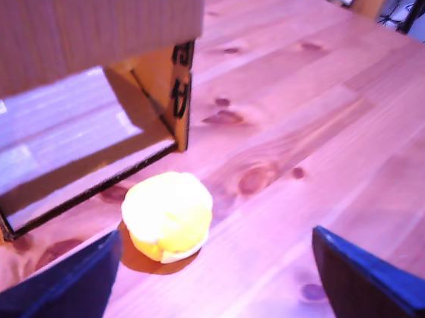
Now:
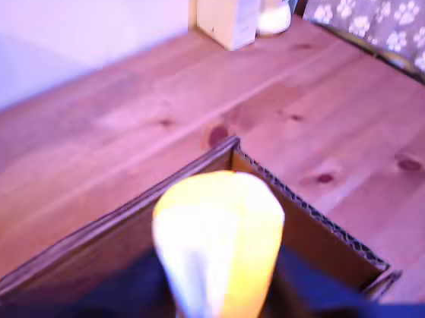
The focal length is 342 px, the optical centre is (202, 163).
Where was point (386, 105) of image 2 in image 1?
[297, 11]
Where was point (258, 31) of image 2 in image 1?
out of view
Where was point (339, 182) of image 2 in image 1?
[245, 52]
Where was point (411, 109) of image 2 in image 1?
[319, 15]
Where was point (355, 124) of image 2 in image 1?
[266, 20]
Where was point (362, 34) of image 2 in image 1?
out of view
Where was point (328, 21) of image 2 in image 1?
out of view
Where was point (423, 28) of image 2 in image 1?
out of view
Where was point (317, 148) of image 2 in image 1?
[228, 31]
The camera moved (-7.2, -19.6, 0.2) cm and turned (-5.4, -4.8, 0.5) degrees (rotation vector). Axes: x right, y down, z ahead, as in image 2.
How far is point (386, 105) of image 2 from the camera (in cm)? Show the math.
In image 1: (297, 11)
Lens distortion: small
Without the rotation = (297, 11) rotated by (5.4, 4.8, -0.5) degrees = (333, -36)
Disparity in y = -36 − 105 = -141 px
Pixels from centre = -36 − 163 = -199 px
Depth = (focal length × move down − pixels from centre × move ahead) ÷ disparity = (342 × (-19.6) − (-199) × 0.2) ÷ (-141) = (-6703.2 − (-39.8)) ÷ (-141) = -6663.4 ÷ (-141) = 47.3 cm
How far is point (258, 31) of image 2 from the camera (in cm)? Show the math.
In image 1: out of view, so can't triangulate
Depth ≈ 55.4 cm
